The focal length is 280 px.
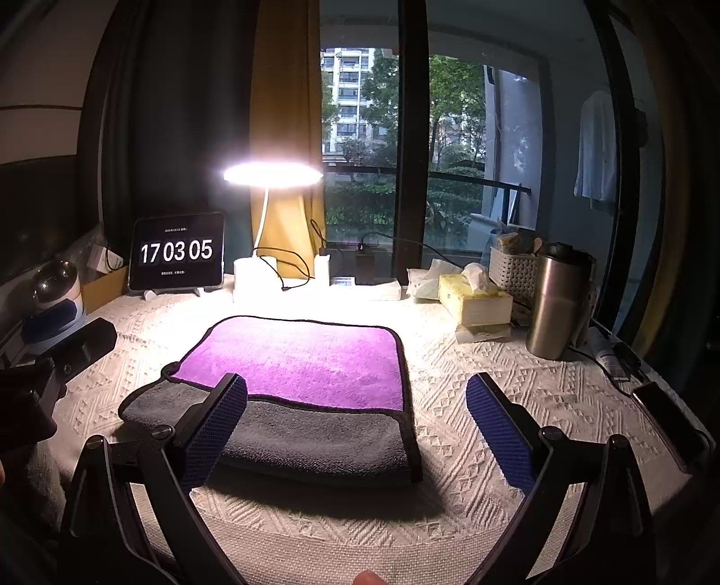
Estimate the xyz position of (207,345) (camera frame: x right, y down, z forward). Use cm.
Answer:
(-21.7, 7.5, 36.2)

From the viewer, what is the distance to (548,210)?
1774 mm

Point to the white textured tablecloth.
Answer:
(495, 374)

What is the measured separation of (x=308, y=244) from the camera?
58.0cm

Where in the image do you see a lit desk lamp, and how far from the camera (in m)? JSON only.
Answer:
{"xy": [272, 173], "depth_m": 0.383}

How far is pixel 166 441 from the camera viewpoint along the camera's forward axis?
0.188 feet

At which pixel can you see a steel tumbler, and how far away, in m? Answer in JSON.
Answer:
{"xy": [556, 299], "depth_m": 0.313}

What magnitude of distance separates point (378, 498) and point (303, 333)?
0.284m

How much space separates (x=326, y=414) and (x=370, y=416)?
43 millimetres

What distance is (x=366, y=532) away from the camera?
0.146 m

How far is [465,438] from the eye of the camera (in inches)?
9.02

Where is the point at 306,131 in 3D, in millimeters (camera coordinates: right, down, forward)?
(-99, -330, 487)

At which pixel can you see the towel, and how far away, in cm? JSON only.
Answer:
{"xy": [288, 387], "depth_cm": 29.8}

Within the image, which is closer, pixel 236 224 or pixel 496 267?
pixel 496 267

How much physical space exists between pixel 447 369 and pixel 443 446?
0.132 meters

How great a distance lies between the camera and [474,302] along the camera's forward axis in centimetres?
39.3

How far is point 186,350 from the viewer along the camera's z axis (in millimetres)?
350

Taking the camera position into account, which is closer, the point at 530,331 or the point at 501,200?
the point at 530,331

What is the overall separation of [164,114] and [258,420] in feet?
2.350

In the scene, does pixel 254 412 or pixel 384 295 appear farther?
pixel 384 295

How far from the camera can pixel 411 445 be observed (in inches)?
7.58
